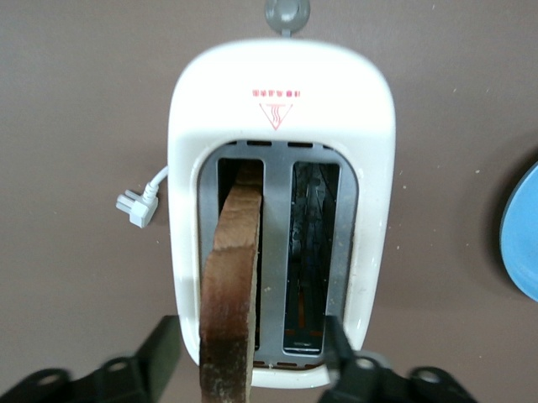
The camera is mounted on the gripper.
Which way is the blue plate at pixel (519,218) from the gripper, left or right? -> right
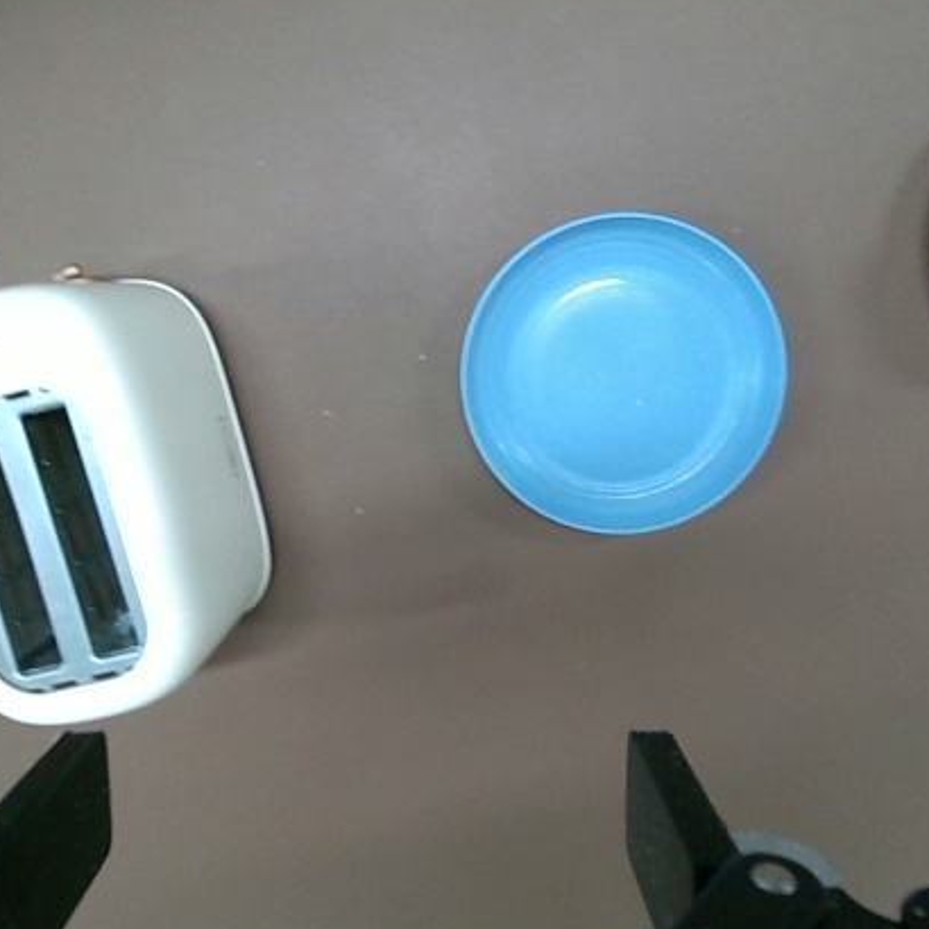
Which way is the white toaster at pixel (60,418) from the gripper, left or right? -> left
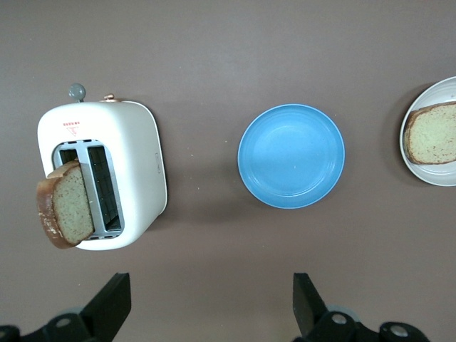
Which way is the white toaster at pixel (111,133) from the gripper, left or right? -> left
